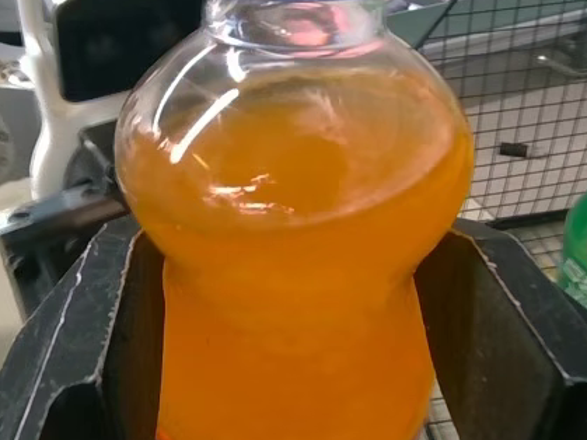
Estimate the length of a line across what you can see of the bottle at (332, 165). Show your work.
Actual size ≈ 5.1 cm
Endpoints: (116, 165), (471, 165)
Apparent size = 471 − 116 = 355 px
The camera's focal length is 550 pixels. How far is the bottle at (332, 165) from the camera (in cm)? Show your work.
Depth = focal length × actual size / apparent size = 550 × 5.1 / 355 = 7.9 cm
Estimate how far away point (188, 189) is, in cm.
7.3
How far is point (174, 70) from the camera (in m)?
0.08
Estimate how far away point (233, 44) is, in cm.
7.6
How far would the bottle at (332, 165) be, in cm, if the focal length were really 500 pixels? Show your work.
Depth = focal length × actual size / apparent size = 500 × 5.1 / 355 = 7.2 cm
